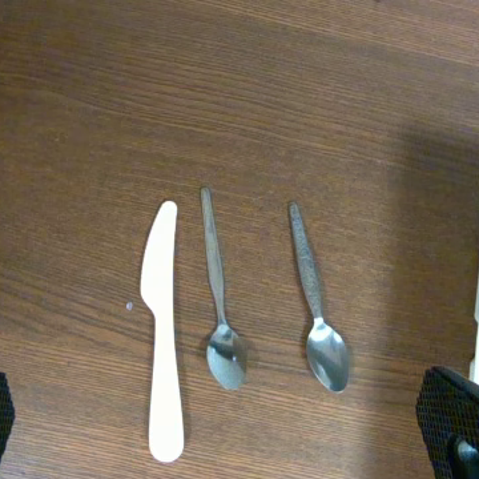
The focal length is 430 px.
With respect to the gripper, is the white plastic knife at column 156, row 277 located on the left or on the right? left
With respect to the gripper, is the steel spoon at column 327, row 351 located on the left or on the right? right
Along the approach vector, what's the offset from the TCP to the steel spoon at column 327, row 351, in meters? 0.162 meters
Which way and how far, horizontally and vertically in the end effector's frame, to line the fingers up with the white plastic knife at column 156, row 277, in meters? left: 0.043 meters and down: 0.085 meters
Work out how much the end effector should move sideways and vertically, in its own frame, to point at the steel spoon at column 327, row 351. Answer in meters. right: 0.076 meters and down: 0.127 meters
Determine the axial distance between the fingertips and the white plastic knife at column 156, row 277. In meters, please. 0.191 meters
